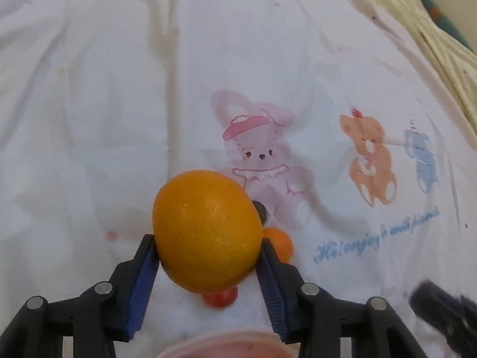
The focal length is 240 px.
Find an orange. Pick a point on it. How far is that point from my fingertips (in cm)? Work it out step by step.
Where the fingertips would meet: at (205, 244), depth ~ 13.1 cm
Orange: at (207, 230), depth ~ 9.5 cm
Ahead = object depth - fingertip depth = 9.5 - 13.1 = -3.6 cm
Right of the fingertips ~ 0.1 cm
Down from the fingertips ~ -1.5 cm
Straight-line distance = sqrt(ahead**2 + right**2 + down**2) = sqrt((-3.6)**2 + 0.1**2 + (-1.5)**2) = 3.9 cm
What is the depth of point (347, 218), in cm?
23.7
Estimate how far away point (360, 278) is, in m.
0.22
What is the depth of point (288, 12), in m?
0.32
